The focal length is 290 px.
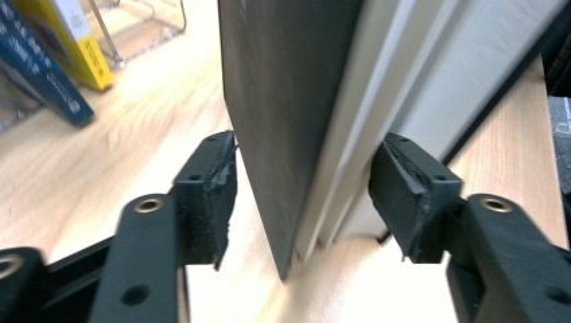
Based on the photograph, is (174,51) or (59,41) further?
(174,51)

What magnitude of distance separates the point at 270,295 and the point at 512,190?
0.17m

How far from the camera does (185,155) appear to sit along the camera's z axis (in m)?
0.19

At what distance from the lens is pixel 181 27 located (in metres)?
0.30

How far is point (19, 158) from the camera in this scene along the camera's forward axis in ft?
0.60

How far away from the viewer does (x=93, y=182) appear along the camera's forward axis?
0.17 metres

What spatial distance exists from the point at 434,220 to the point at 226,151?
62mm

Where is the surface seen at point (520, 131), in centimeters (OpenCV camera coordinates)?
(18.1, -2.4, 22.3)

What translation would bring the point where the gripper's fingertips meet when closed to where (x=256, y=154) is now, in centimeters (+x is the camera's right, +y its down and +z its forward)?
(-2.0, 0.1, 4.3)

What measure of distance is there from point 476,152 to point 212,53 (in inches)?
9.18

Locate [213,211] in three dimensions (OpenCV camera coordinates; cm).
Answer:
(-1.9, 1.3, 7.8)

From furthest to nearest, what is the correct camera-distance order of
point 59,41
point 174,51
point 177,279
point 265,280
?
point 174,51 → point 59,41 → point 265,280 → point 177,279

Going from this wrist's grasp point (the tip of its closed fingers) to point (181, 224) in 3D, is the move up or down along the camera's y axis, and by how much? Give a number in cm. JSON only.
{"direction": "down", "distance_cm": 2.0}

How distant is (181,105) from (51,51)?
0.337 ft

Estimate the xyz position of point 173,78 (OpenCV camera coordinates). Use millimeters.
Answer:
(-94, -69, 243)

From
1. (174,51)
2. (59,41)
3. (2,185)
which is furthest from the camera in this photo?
(174,51)

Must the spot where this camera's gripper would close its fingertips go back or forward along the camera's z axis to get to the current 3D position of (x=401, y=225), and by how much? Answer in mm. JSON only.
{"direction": "back", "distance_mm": 27}

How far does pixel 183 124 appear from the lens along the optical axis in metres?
0.21

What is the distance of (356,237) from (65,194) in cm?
16.8

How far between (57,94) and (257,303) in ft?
0.56

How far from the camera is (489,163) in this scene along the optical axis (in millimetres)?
200

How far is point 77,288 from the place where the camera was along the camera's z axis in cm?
6.3

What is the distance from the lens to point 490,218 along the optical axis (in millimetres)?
63

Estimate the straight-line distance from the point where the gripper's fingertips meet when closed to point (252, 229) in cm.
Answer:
7.1

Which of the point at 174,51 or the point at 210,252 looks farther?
the point at 174,51

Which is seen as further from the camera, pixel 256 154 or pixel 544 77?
pixel 544 77

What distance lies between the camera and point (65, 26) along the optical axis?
0.18 m
